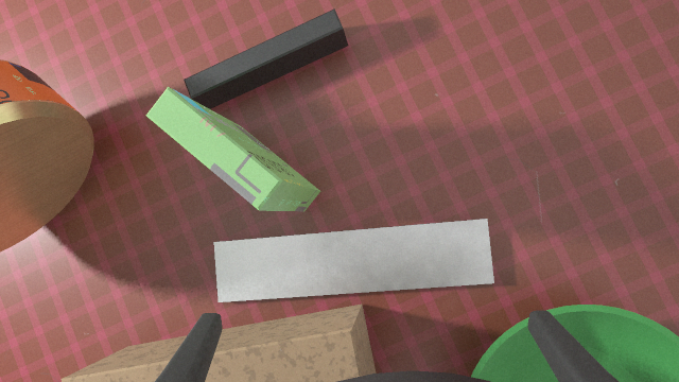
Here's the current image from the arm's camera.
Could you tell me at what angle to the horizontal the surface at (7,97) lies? 62 degrees
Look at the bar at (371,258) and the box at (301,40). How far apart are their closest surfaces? 0.063 m
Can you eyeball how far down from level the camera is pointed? 82 degrees
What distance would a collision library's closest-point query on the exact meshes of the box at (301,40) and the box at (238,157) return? 0.014 m
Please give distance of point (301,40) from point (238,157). 0.074 m
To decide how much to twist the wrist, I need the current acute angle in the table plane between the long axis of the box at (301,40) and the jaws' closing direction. 22 degrees
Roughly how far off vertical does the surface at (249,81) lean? 0 degrees
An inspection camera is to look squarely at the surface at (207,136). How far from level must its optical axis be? 90 degrees
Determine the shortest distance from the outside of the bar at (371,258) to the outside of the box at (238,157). 0.010 m
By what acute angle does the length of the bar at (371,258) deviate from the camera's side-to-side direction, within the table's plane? 5 degrees
